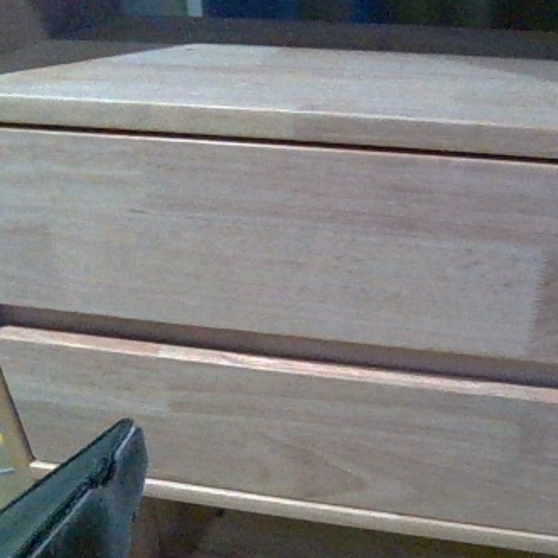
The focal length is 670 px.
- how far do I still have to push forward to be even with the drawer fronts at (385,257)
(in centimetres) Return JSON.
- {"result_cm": 28.3}
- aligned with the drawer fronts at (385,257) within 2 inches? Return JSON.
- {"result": false}
